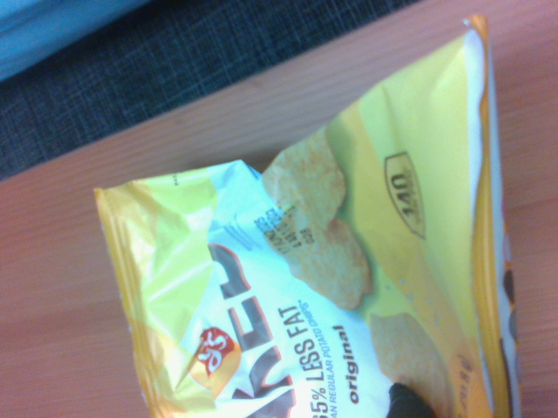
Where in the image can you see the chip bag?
(349,260)

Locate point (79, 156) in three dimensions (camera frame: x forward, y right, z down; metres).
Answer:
(0.237, -0.089, -0.021)

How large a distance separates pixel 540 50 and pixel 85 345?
0.230 m

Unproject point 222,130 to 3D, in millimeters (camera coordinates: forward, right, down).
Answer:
(204, -22, -28)

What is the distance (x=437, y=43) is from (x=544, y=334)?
0.098 metres

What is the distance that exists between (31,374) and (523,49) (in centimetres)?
27.2

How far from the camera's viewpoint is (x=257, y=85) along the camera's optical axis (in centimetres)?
19.3

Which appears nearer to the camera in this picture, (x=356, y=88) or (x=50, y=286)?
(x=356, y=88)

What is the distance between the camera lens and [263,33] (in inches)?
28.63

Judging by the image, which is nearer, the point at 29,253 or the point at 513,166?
the point at 513,166

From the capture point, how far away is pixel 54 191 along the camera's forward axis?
9.75 inches

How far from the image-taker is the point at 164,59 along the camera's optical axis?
0.793 meters

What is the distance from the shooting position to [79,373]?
10.42 inches

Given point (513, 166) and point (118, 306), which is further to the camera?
point (118, 306)

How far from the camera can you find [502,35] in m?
0.157

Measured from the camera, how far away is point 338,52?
17.8 cm

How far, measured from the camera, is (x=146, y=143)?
0.221 m

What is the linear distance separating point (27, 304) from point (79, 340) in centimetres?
3.6
